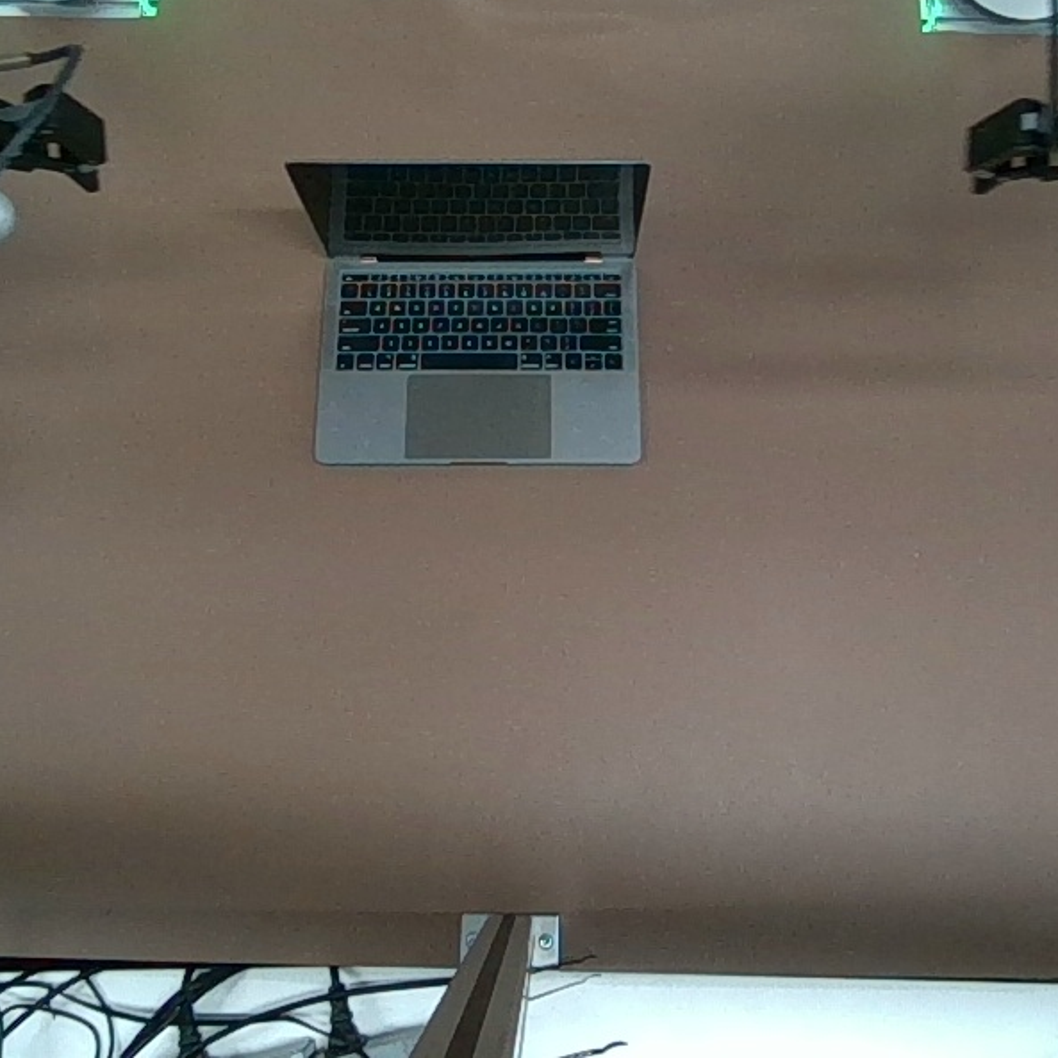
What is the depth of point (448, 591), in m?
1.051
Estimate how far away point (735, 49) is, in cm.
123.4
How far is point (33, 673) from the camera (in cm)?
102.9
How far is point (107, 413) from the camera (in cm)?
110.7
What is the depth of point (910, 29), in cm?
124.6
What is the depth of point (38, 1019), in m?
0.941
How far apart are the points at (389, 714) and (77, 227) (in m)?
0.580
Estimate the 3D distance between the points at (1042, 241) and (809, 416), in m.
0.309
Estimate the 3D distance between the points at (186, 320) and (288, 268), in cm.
11.1
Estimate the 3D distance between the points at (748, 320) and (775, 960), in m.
0.572
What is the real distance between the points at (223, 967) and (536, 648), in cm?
36.4
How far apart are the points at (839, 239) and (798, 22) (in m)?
0.257
